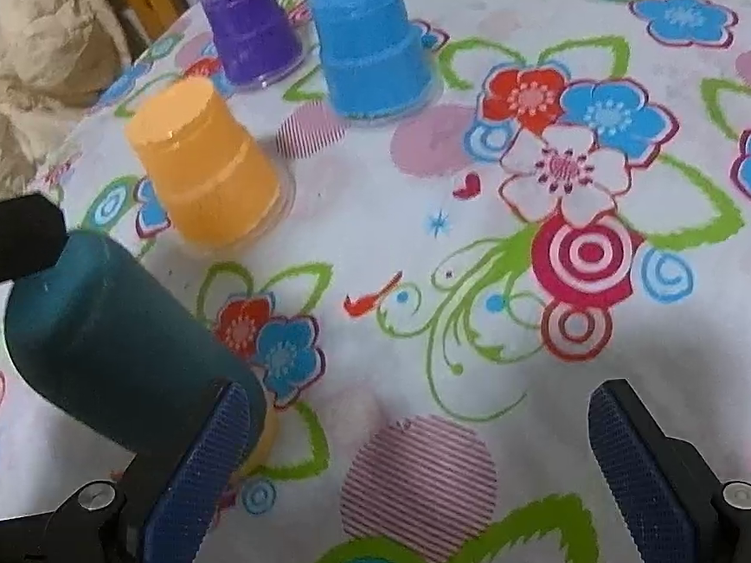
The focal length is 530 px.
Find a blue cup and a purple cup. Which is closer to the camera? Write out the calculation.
Blue cup: at (375, 62), depth ≈ 28.8 cm
Purple cup: at (259, 47), depth ≈ 36.1 cm
Compare the depths: 28.8 < 36.1
Closer to the camera: blue cup
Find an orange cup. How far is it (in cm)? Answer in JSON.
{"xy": [216, 183], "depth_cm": 25.1}
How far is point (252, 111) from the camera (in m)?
0.367
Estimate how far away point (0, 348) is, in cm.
27.8
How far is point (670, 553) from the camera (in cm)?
7.1
